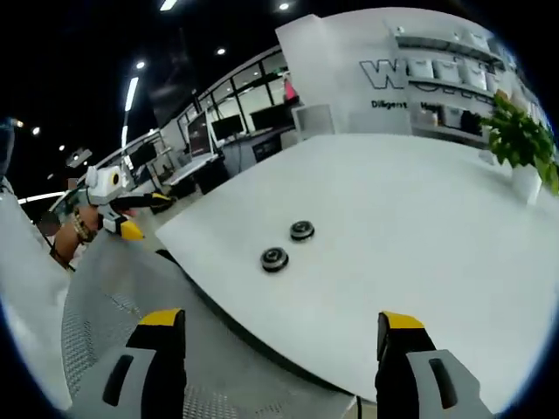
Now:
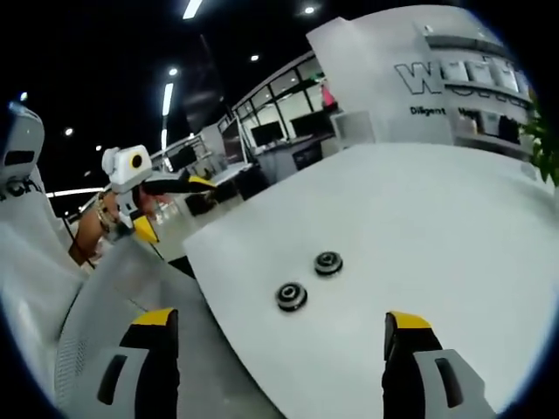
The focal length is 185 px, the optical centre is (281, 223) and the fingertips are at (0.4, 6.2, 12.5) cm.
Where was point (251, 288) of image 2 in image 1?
[235, 258]
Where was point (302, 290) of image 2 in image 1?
[284, 253]
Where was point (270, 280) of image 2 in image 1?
[251, 247]
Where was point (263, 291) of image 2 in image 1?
[246, 258]
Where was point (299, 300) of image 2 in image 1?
[281, 261]
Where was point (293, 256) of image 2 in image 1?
[269, 227]
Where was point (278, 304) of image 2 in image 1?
[262, 265]
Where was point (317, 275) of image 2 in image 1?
[293, 240]
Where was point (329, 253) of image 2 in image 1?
[302, 222]
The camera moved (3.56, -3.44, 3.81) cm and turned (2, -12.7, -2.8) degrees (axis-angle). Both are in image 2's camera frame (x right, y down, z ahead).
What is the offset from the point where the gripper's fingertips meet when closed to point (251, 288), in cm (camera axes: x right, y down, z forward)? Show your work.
Same point in image 1: (235, 258)
Lens distortion: small
With the camera's turn undone = (235, 258) rotated by (-2, 12.7, 2.8) degrees = (275, 262)
Parallax in y = 262 - 288 = -26 px
Pixels from centre = 262 - 223 = 39 px
Depth = (focal length * move down - pixels from centre * move ahead) / parallax = (185 * (-3.44) - 39 * 3.81) / (-26) = (-636.4 - 148.59) / (-26) = -784.99 / (-26) = 30.2 cm
Right of the camera ≈ -5.1 cm
Down from the camera ≈ 11.3 cm
Offset = (right, down, depth) - fingertips = (-5.1, 11.3, 30.2) - (0.4, 6.2, 12.5) = (-5.5, 5.1, 17.7) cm
Would closing now pinch that exact spot? no
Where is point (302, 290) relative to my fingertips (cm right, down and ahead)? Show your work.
Same point in image 1: (284, 253)
Lens distortion: too large to triangulate
Estimated depth ≈ 23.4 cm
Right of the camera ≈ 2.8 cm
Down from the camera ≈ 8.9 cm
Offset = (right, down, depth) - fingertips = (2.8, 8.9, 23.4) - (0.4, 6.2, 12.5) = (2.4, 2.7, 10.9) cm
Would closing now pinch that exact spot? no
